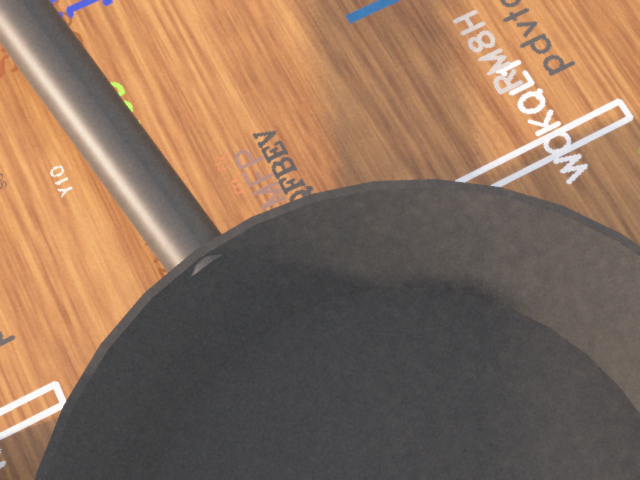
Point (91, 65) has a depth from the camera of 289 mm.
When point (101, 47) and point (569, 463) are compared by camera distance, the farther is point (101, 47).
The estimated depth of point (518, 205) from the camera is 286 mm.
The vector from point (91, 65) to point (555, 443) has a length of 203 mm.
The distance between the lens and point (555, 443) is 302 mm.
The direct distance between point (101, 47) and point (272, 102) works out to 73 mm.
